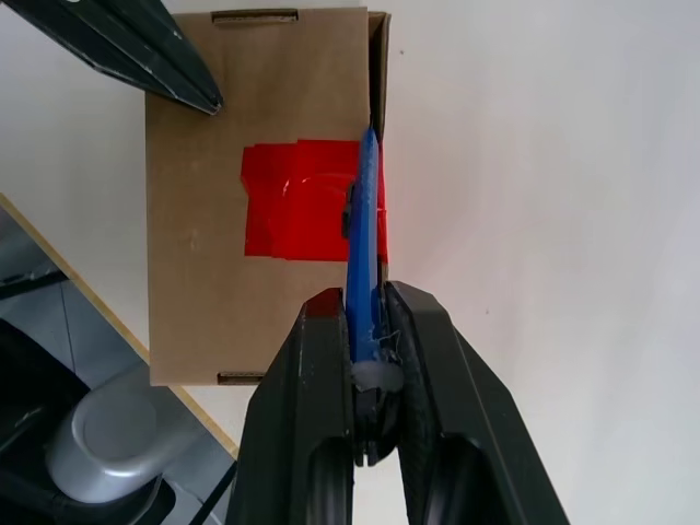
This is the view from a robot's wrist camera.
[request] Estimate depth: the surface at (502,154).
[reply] Roughly 214mm.
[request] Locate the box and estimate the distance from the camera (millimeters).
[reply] (209,275), 142mm
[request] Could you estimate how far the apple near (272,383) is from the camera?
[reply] Can't see any apple.
